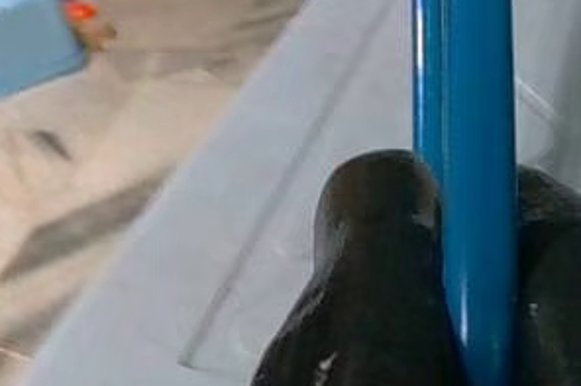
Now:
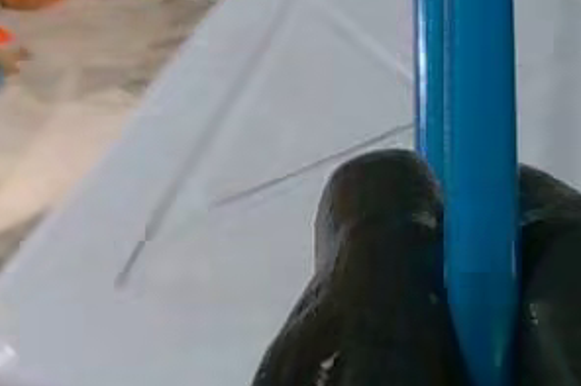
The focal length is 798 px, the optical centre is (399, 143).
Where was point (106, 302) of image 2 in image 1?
[151, 371]
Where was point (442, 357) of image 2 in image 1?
on the gripper
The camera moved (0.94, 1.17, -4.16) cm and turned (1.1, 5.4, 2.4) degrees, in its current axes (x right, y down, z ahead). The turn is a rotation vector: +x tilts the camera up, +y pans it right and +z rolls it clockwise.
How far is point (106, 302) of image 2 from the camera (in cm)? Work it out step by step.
Match in image 1: (151, 371)
Lens distortion: small
Corrected for the turn = (151, 371) rotated by (-1.1, -5.4, -2.4) degrees = (75, 408)
Disparity in y = 408 - 302 = 106 px
Pixels from centre = 408 - 143 = 265 px
Depth = (focal length · move down - pixels from centre · move ahead) / disparity = (798 · 1.17 - 265 · (-4.16)) / 106 = (933.66 - (-1102.4)) / 106 = 2036.06 / 106 = 19.2 cm
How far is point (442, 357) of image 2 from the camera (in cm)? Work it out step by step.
Match in image 1: it moves with the camera, so can't triangulate
Depth by eye ≈ 6.3 cm
